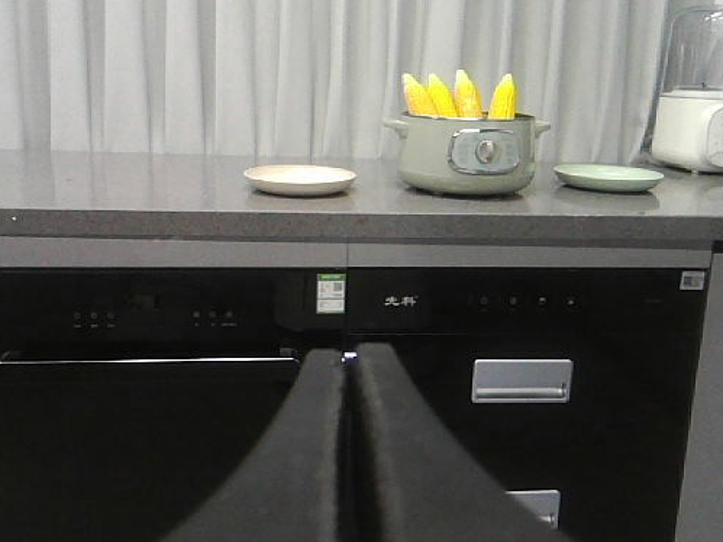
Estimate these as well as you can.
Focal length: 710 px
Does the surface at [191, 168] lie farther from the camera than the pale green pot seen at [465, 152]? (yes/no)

yes

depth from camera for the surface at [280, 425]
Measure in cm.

9.1

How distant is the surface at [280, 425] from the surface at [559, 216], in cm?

107.4

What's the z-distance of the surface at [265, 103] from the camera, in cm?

165.1

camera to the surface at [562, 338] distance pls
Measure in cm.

118.7

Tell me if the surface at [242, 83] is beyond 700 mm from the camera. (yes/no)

yes

